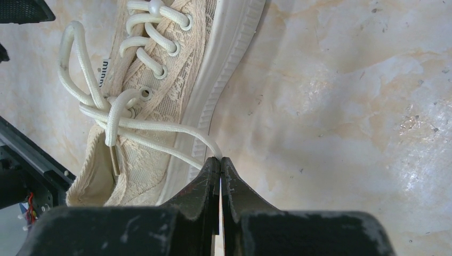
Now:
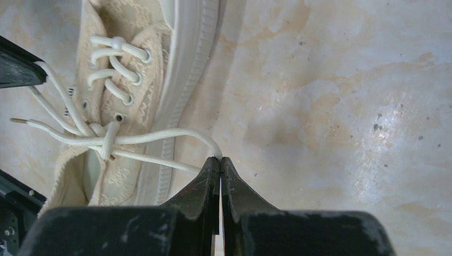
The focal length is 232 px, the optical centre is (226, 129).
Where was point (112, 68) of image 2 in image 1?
[147, 36]
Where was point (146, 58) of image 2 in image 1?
[186, 25]
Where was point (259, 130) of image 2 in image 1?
[310, 118]
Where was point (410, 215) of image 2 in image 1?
out of view
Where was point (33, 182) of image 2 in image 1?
[68, 163]
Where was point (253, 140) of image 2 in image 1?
[302, 130]
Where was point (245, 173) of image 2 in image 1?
[288, 167]
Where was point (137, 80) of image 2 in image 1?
[174, 51]
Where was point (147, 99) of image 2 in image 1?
[184, 72]
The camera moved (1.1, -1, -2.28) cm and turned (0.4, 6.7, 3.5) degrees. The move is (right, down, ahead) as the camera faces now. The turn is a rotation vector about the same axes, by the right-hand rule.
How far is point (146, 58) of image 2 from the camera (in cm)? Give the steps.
Match in image 1: (186, 25)
Lens distortion: small
Corrected for the turn = (186, 25) rotated by (-0.4, -6.7, -3.5) degrees = (151, 27)
Disparity in y = 27 - 58 = -31 px
Pixels from centre = 27 - 129 = -102 px
Depth = (focal length · move down - pixels from centre · move ahead) / disparity = (232 · (-1) - (-102) · (-2.28)) / (-31) = (-232 - 232.56) / (-31) = -464.56 / (-31) = 15.0 cm
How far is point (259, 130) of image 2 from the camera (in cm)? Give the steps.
Match in image 1: (310, 118)
Lens distortion: small
Corrected for the turn = (310, 118) rotated by (-0.4, -6.7, -3.5) degrees = (280, 116)
Disparity in x = 280 - 259 = 21 px
Pixels from centre = 280 - 226 = 54 px
Depth = (focal length · move right - pixels from centre · move ahead) / disparity = (232 · 1.1 - 54 · (-2.28)) / 21 = (255.2 - (-123.12)) / 21 = 378.32 / 21 = 18.0 cm
